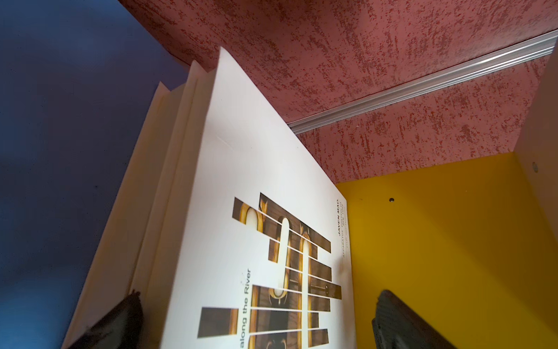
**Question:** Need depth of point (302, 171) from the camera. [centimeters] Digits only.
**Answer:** 22.4

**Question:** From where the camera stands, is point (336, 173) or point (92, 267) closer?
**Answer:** point (92, 267)

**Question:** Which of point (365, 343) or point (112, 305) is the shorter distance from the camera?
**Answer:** point (112, 305)

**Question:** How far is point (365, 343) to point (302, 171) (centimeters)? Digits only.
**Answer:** 19.8

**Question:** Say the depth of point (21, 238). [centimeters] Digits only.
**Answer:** 9.6

